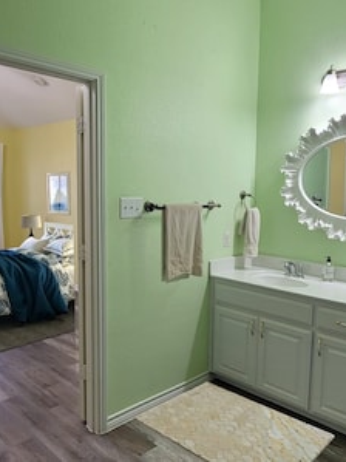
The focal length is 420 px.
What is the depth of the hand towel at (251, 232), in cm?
309.2
